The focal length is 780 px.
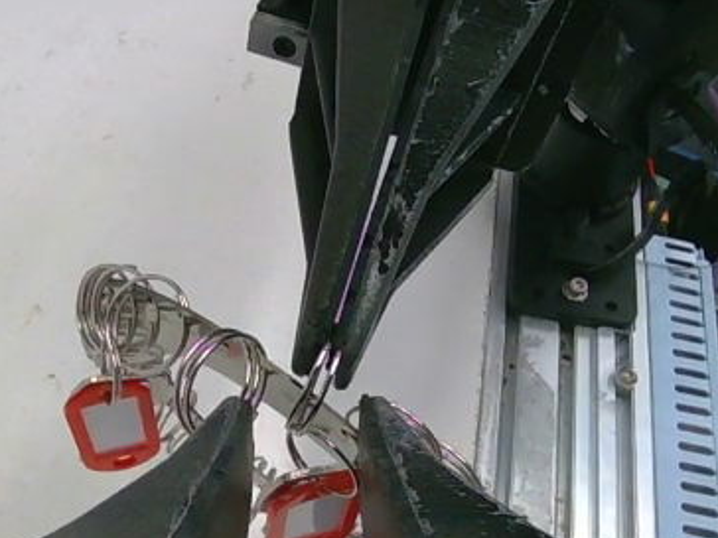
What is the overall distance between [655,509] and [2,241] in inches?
14.51

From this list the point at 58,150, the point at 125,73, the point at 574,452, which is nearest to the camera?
the point at 574,452

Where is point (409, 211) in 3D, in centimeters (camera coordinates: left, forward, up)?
(-0.9, 14.2, 1.0)

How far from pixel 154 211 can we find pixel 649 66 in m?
0.267

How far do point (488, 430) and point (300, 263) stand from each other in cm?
13.6

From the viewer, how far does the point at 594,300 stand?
43.3 centimetres

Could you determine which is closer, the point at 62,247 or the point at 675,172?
the point at 62,247

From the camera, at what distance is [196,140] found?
477 mm

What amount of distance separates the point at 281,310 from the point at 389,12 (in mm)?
287

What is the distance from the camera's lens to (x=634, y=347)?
427 mm

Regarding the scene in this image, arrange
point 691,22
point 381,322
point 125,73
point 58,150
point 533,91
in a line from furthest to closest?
point 125,73 > point 58,150 > point 381,322 > point 691,22 > point 533,91

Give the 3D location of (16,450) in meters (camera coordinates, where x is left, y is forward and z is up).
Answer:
(0.163, 0.352, -0.086)

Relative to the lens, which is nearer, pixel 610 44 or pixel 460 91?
pixel 460 91

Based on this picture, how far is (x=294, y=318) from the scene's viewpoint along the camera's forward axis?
411 mm

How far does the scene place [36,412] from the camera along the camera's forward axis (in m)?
0.364

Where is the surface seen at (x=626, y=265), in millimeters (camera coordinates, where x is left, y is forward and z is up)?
(-151, 449, 2)

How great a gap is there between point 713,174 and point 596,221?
109mm

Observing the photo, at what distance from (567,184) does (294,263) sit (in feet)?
0.519

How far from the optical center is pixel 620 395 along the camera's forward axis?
41.0cm

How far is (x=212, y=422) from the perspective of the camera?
0.409ft

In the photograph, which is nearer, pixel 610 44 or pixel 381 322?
pixel 610 44

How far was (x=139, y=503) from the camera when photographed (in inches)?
3.51

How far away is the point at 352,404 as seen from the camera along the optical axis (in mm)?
386
